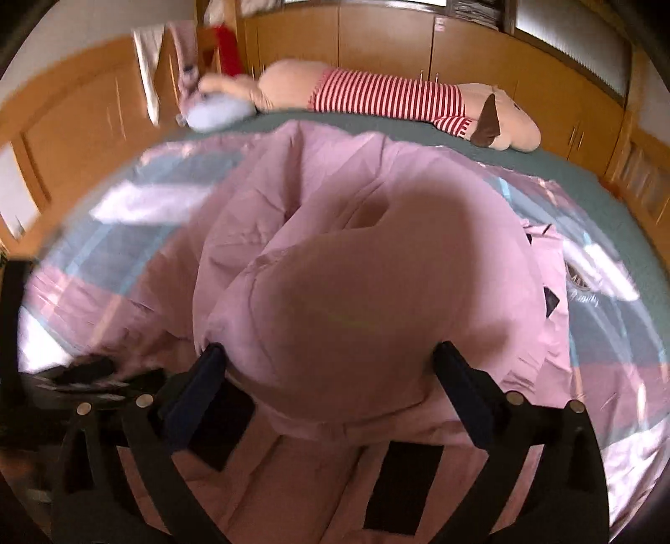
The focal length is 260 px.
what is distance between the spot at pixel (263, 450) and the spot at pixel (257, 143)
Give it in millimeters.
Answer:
The distance is about 654 millimeters.
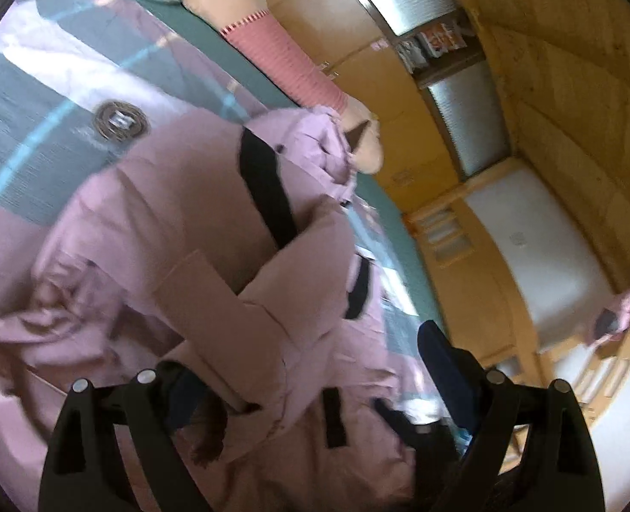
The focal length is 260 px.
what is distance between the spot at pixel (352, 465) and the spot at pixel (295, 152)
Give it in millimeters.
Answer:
The distance is about 461 millimeters.
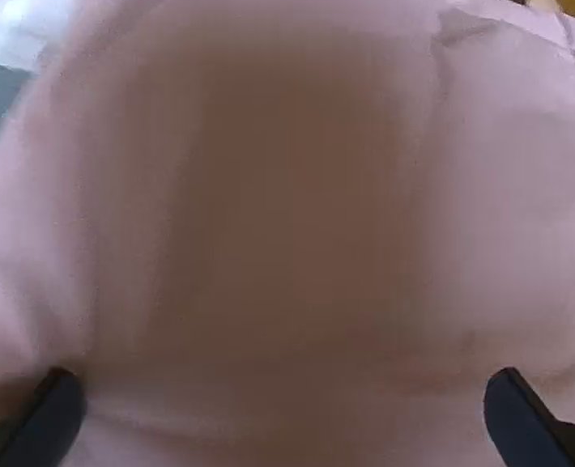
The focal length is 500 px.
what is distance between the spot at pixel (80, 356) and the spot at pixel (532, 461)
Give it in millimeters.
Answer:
The distance is about 101 millimeters.
